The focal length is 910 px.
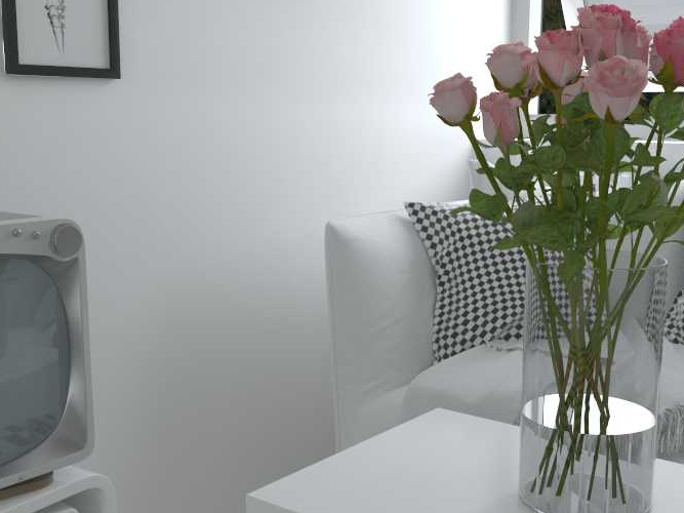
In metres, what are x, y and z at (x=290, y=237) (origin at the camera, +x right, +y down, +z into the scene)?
(-0.12, -0.05, 2.19)

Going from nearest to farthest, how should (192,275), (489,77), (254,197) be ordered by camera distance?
(192,275), (254,197), (489,77)

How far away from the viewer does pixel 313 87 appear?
2.21m

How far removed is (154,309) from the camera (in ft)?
6.18

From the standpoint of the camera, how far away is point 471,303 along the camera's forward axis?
2032 mm

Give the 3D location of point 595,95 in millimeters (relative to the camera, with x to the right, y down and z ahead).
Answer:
(230, -146, 826)

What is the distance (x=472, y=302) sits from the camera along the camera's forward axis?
2.03 metres

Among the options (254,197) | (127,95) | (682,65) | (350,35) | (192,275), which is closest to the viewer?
(682,65)

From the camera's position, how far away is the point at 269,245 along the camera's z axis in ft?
7.01

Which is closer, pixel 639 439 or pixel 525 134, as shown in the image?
pixel 639 439

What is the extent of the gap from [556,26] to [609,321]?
6725 millimetres

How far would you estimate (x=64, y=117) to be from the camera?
1676 mm

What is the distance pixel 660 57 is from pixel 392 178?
1498 mm

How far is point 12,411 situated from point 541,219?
74 centimetres

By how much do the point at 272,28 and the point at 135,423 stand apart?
924 millimetres

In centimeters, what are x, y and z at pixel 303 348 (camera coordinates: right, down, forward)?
(-10, 23, 227)

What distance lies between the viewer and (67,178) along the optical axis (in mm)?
1691

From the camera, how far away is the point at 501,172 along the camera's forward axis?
1.05m

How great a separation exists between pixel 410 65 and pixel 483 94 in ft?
1.34

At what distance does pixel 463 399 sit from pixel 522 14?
159cm

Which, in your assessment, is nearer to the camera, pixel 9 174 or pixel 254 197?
pixel 9 174

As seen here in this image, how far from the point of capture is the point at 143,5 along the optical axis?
1.79m
